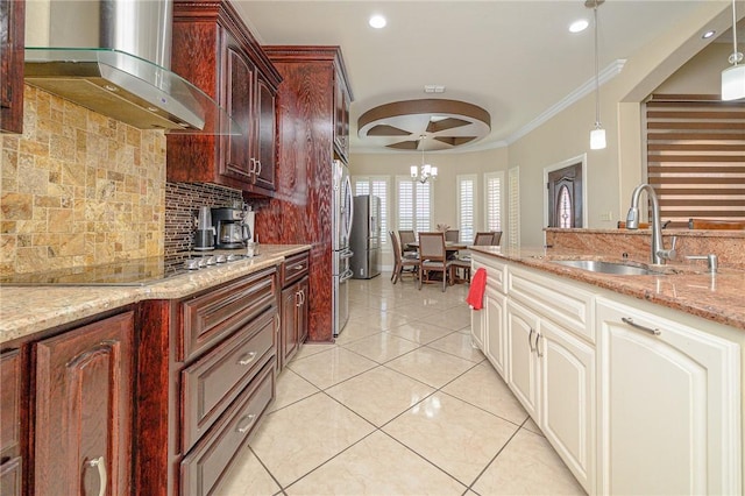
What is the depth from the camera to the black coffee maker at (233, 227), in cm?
226.4
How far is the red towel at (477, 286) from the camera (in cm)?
229.1
